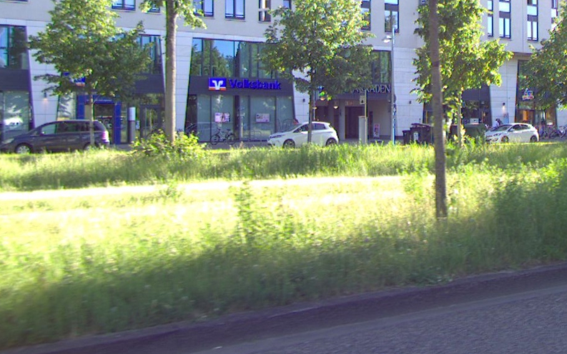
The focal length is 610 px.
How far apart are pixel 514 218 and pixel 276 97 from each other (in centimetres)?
3978

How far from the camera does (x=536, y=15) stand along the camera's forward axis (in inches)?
2048

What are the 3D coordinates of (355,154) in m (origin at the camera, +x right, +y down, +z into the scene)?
(1.96, -0.59, 16.50)

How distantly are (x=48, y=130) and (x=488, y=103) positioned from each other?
38054 millimetres

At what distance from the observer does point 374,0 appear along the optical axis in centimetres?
4740

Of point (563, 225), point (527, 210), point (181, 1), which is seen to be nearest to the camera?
point (563, 225)

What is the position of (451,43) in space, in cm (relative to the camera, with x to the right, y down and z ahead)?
(564, -428, 1985)

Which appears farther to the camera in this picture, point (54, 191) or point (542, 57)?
point (542, 57)

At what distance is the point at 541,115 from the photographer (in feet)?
184

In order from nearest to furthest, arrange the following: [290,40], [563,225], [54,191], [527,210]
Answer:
[563,225]
[527,210]
[54,191]
[290,40]

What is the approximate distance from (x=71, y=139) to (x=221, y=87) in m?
15.9

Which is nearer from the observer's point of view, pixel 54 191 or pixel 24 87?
pixel 54 191

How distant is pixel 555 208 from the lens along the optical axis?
20.2 feet

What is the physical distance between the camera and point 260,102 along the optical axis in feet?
146

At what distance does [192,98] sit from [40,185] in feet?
100

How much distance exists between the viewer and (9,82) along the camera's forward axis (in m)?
38.0

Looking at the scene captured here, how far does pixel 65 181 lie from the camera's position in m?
13.3

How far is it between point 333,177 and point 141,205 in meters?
5.24

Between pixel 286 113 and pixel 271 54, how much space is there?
43.2 feet

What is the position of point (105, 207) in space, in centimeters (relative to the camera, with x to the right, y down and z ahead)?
(-253, 40, 927)

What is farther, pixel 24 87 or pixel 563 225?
pixel 24 87

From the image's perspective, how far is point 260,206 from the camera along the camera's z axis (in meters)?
6.11

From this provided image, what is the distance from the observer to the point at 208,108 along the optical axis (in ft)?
141
